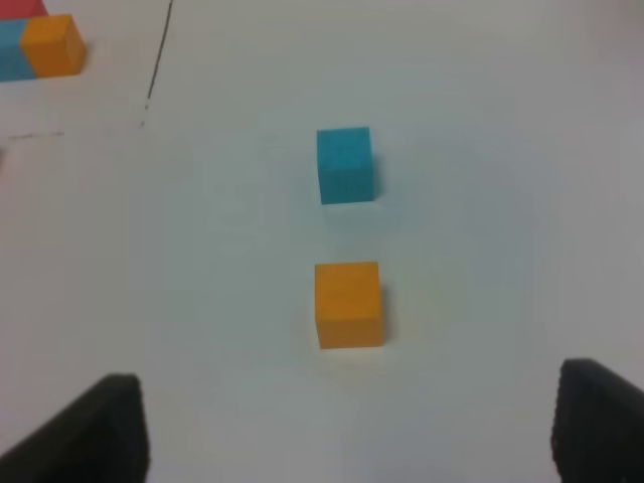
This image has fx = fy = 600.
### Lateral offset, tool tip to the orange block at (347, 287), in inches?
Right by 0.5 inches

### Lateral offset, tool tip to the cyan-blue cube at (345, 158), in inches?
Right by 0.6 inches

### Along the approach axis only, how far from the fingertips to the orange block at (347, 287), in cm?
23.4 centimeters

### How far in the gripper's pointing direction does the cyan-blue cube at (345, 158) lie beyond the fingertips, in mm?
328 millimeters

